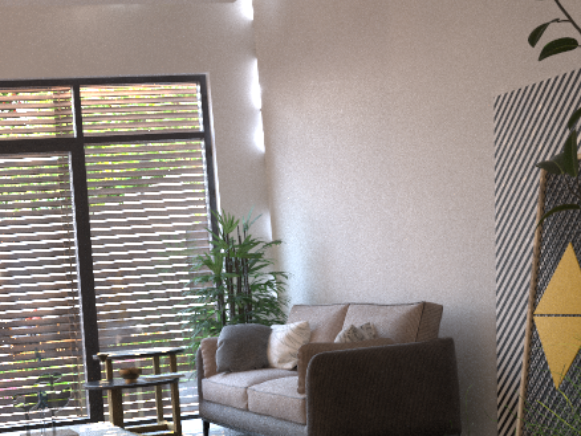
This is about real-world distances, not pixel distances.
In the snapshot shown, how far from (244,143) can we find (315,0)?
5.38 ft

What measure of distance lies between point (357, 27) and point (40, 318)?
353cm

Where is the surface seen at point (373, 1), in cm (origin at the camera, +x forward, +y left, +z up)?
(797, -55, 145)

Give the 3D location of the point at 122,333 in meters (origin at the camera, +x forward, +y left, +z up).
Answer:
(9.72, 1.40, -0.96)

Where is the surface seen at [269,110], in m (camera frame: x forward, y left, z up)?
(9.93, 0.18, 0.91)

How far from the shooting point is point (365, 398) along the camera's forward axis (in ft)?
21.6

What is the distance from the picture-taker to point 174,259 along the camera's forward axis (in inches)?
391

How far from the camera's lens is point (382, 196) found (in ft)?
26.3

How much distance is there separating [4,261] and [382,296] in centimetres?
322

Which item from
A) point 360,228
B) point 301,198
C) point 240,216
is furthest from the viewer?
point 240,216

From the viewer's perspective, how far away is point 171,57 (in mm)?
9879

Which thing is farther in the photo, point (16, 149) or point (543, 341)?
point (16, 149)

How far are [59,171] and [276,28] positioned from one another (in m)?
2.15

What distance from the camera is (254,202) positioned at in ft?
32.9

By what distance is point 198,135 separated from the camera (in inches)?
395

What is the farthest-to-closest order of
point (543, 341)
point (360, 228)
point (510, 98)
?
point (360, 228) → point (510, 98) → point (543, 341)

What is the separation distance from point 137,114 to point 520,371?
4701mm

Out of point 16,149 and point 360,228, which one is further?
point 16,149

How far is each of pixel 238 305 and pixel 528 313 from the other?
3555 millimetres

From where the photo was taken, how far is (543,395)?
229 inches

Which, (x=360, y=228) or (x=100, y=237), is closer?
(x=360, y=228)

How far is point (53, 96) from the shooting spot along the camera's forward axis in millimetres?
9662

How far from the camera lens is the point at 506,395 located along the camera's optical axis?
642 cm
